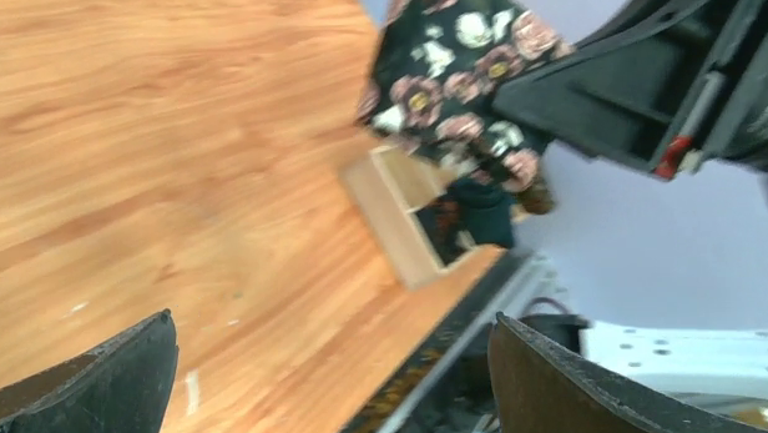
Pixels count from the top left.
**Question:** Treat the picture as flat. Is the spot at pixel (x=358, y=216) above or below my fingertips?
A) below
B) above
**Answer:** B

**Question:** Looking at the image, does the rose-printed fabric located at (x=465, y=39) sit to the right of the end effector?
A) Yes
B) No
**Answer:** A

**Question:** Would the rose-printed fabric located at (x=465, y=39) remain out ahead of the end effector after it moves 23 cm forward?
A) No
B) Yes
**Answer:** A

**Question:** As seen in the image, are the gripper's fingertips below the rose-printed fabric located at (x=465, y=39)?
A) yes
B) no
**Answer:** A

